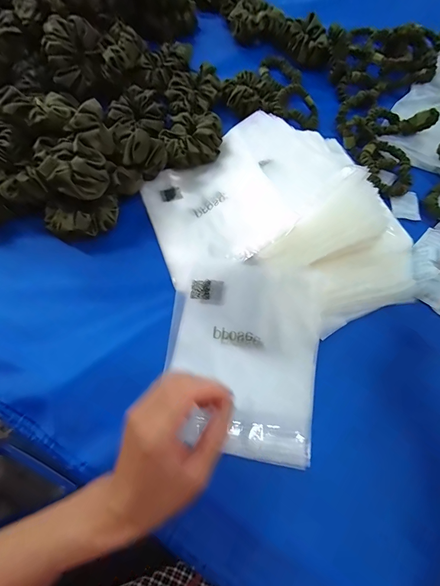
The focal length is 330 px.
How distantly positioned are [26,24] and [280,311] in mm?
557

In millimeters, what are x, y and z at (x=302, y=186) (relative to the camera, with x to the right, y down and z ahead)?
(94, -122, 377)

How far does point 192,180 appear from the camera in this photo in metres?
0.43

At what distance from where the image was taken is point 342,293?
33.7cm

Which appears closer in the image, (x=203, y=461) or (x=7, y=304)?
(x=203, y=461)

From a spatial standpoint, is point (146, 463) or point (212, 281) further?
point (212, 281)

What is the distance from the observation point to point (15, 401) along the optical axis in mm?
313

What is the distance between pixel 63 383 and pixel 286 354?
0.723ft

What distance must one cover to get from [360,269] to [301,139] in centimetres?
19.4

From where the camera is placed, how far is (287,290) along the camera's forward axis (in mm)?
332

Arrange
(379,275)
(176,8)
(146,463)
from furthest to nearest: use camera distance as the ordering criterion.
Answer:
(176,8) > (379,275) > (146,463)

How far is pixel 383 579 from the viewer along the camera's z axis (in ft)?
0.93

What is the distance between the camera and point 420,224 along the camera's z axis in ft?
1.30

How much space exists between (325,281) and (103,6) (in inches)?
21.00

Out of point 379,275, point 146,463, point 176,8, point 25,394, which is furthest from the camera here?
point 176,8

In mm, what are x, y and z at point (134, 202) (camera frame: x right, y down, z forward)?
(-108, -115, 416)

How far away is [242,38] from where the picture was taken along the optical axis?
0.56 m

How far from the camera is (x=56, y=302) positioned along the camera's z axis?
36.4cm

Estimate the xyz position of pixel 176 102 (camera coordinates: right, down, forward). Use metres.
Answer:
(-0.060, -0.264, 0.454)

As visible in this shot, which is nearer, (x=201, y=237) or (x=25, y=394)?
(x=25, y=394)

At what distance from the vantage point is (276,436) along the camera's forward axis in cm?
29.7

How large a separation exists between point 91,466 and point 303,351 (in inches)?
8.66

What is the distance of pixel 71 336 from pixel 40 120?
24.4cm
